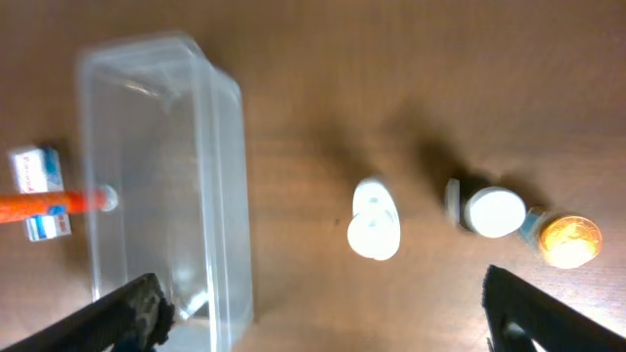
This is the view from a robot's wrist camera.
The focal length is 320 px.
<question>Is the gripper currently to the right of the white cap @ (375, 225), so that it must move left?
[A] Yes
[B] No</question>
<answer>B</answer>
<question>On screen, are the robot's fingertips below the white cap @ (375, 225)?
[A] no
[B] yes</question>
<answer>B</answer>
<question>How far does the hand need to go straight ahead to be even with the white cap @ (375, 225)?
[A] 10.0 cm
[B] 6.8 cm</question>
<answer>A</answer>
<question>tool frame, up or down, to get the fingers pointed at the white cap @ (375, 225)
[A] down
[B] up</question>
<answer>A</answer>
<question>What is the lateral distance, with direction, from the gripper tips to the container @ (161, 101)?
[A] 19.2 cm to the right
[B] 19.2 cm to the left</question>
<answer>B</answer>
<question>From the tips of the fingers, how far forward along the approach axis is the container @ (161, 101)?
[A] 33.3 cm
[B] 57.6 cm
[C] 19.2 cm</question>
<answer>A</answer>
